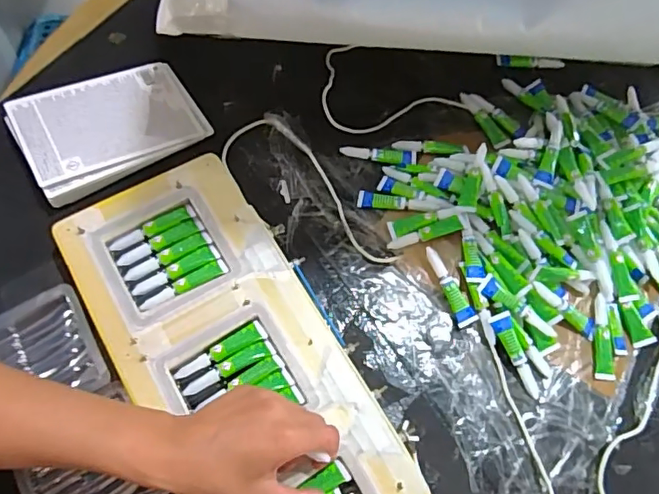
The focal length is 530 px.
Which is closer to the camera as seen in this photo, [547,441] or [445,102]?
[547,441]

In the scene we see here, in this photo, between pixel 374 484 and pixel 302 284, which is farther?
pixel 302 284

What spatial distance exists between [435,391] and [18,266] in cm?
41.4

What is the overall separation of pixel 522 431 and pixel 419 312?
0.460ft

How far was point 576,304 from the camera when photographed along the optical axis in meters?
0.53

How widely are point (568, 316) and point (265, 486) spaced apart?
1.053 ft

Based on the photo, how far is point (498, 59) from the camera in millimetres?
641

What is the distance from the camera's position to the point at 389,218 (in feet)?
1.81

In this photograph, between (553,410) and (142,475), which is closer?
(142,475)

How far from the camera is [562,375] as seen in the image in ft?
1.64

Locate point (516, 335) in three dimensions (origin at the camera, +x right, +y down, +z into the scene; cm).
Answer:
(17.4, 8.3, 49.4)

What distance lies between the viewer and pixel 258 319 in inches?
18.32

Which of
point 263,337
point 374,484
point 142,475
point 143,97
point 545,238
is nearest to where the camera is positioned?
point 142,475

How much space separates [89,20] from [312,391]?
0.51m

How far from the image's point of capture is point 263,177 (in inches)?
22.22

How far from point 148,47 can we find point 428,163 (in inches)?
13.89

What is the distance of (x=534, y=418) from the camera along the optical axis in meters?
0.48

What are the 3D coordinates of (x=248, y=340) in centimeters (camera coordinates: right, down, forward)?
(-7.0, 8.1, 46.0)

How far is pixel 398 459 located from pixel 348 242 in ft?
0.69

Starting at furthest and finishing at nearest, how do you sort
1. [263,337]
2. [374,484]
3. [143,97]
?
[143,97]
[263,337]
[374,484]

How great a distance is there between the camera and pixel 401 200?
553mm

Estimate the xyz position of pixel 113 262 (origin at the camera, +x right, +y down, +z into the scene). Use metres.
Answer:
(-0.196, 0.014, 0.480)

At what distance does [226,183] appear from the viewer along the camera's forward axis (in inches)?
20.36
